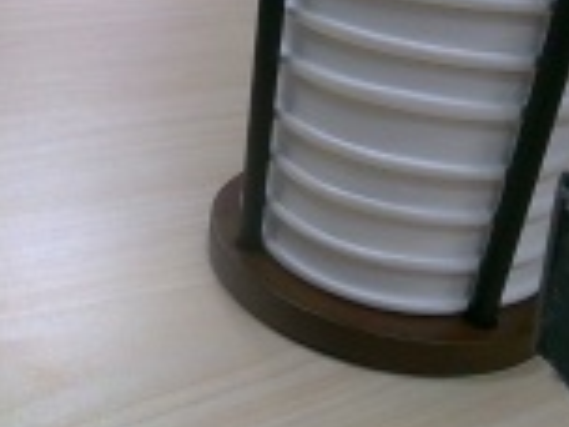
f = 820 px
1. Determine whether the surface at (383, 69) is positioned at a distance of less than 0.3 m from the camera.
yes
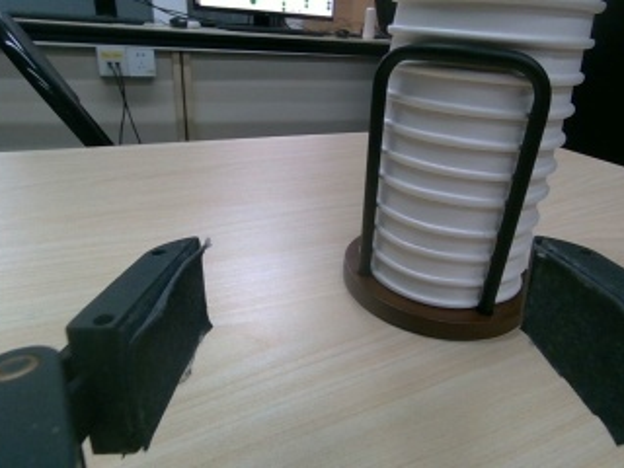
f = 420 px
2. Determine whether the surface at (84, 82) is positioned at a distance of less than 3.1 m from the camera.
yes
